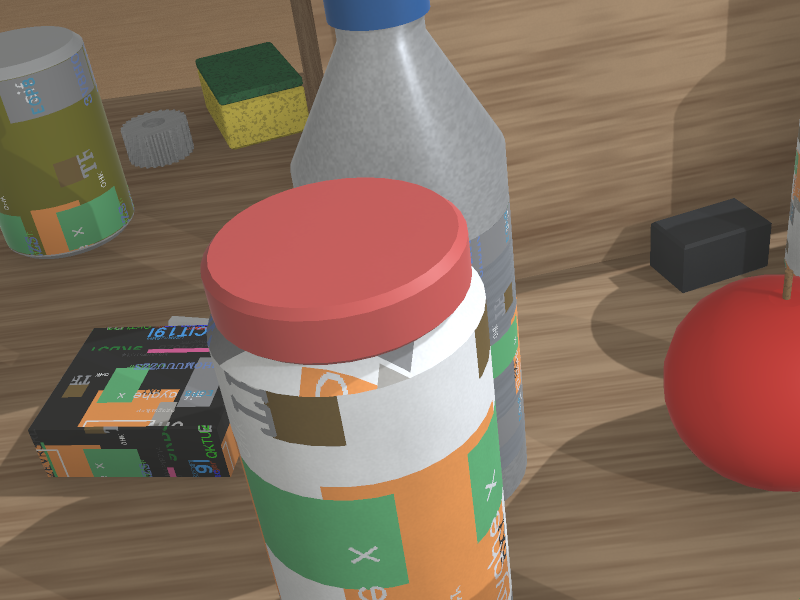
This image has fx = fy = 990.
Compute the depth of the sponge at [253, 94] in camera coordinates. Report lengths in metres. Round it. 0.63
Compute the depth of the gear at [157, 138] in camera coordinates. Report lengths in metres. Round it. 0.63
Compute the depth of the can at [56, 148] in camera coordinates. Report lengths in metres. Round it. 0.52
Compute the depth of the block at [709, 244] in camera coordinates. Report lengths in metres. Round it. 0.44
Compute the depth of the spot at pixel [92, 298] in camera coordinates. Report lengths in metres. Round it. 0.51
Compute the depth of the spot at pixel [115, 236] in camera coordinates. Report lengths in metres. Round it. 0.56
